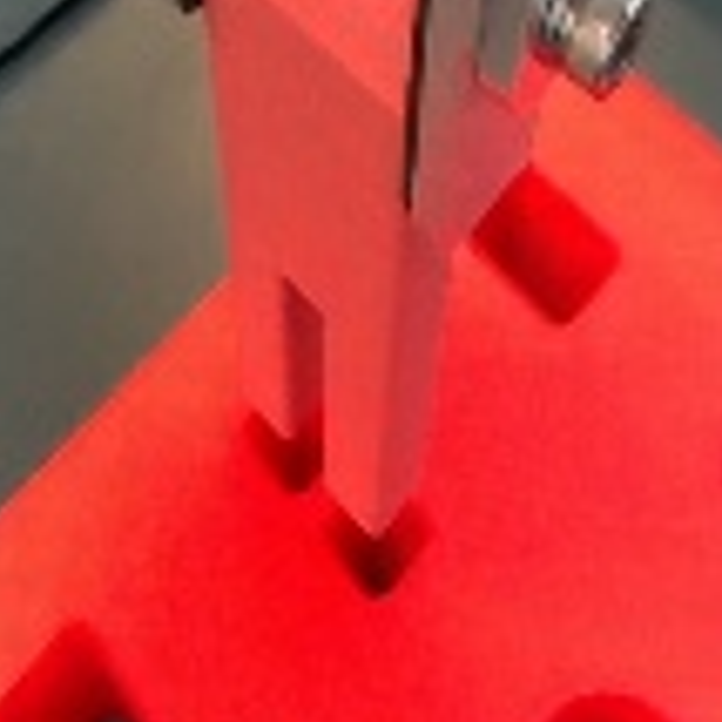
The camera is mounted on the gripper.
nearer of the spot at (313, 84) and the spot at (597, 253):
spot at (313, 84)
the spot at (367, 57) z distance from camera (centimetres):
13.4
the spot at (138, 543) depth estimate (centimetres):
22.3
camera depth of the spot at (678, 307) (centimetres):
25.0
range to the spot at (37, 590) (centimetres):
21.8
distance camera to the spot at (583, 475) (centimetres):
23.3
